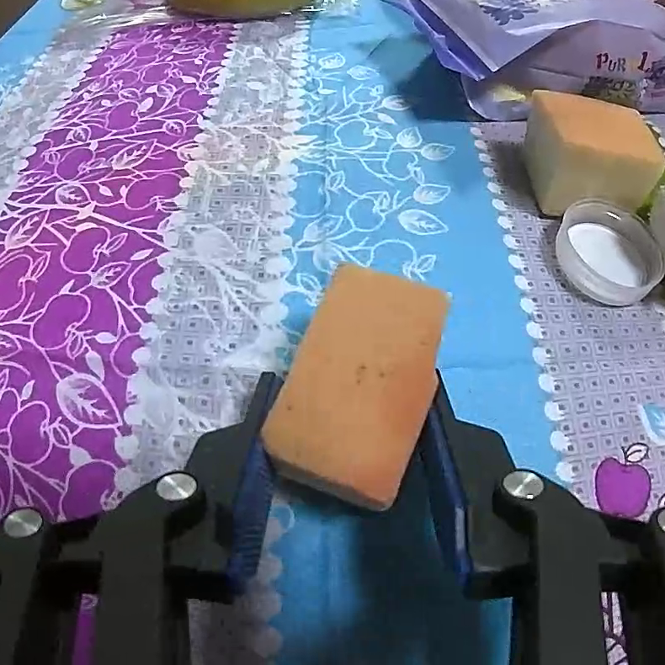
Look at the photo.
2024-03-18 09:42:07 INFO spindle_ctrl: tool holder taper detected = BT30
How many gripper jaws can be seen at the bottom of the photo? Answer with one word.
Two
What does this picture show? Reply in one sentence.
A black gripper holds an orange rectangular block that looks like a sponge over a colourful patterned tablecloth, with another block, a small round clear container and a purple package nearby.
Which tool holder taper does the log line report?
The taper is BT30
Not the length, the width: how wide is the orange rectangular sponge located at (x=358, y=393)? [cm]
approximately 2.9 centimeters
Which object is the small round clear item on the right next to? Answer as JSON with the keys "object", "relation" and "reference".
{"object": "small round clear item", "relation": "next to", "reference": "pale block with an orange top"}
